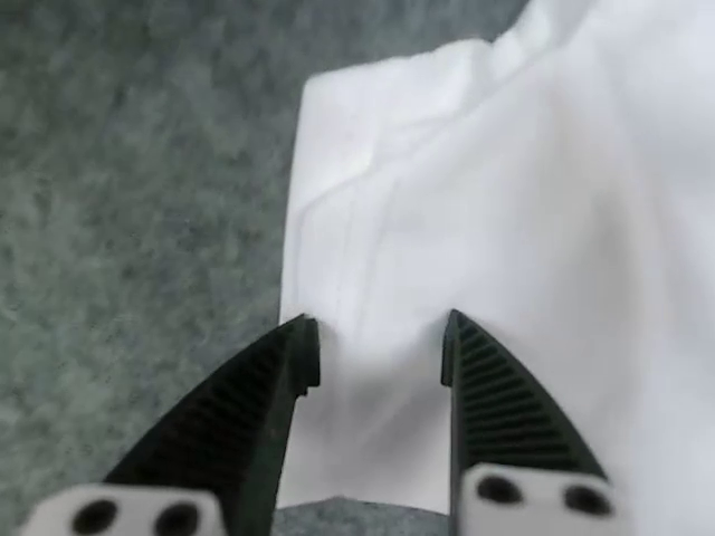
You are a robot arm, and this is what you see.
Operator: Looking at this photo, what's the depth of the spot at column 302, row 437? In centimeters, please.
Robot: 14.1cm
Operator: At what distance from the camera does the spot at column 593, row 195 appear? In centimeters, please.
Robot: 10.5cm
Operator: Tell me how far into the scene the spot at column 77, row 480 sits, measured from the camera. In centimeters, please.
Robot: 15.0cm
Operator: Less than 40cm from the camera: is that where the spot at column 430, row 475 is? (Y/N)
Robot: Y
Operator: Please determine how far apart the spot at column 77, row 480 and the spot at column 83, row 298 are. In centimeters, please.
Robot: 6.7cm
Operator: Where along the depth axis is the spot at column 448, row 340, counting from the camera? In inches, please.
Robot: 4.6in
